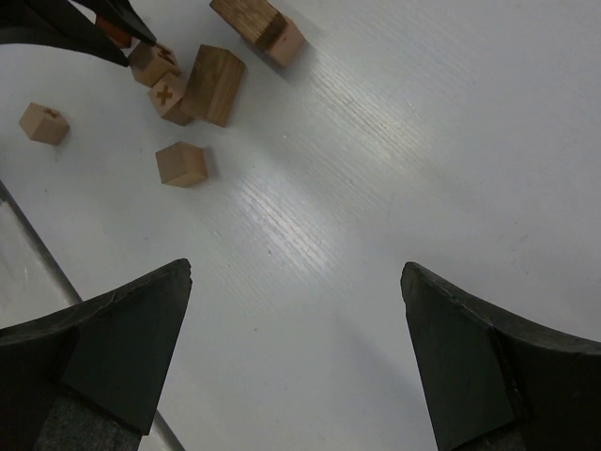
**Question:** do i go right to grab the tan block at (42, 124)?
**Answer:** No

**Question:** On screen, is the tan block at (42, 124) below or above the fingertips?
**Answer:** Above

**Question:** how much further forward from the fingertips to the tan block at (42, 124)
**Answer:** 24.6 cm

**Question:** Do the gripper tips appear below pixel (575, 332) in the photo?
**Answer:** No

